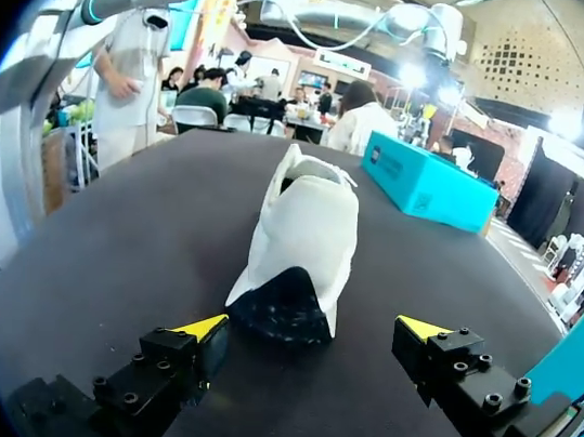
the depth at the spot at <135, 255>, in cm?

19.8 cm

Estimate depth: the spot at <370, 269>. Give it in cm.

26.5 cm

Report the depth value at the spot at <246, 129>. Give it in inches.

54.2 in

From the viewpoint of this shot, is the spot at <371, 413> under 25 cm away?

yes

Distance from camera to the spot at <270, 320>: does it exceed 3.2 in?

yes

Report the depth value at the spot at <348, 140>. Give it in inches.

46.3 in

